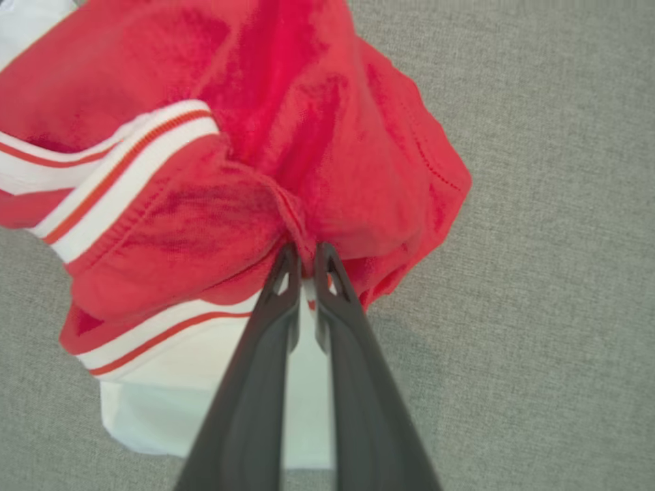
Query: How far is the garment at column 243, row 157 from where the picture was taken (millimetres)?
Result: 110 mm.
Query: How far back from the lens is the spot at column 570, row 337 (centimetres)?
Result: 17.1 cm.
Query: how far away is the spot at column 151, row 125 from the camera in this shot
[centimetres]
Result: 10.0 cm.
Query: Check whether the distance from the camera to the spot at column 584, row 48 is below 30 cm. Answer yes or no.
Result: Yes.
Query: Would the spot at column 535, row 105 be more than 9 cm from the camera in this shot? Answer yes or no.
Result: Yes.
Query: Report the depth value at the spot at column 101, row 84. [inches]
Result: 4.3 in.
